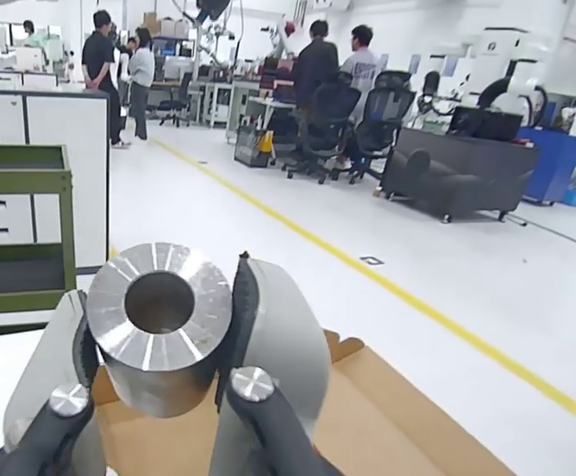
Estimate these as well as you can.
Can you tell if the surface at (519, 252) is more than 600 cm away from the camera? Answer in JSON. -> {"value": false}
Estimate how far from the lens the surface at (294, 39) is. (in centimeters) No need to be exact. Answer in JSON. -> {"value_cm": 581}
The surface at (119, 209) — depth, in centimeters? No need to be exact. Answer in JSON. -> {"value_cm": 265}
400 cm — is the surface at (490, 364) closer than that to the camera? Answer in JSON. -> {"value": true}
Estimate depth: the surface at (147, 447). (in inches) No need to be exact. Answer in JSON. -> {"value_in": 17}
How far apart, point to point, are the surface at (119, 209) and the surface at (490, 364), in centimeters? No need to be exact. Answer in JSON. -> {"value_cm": 221}
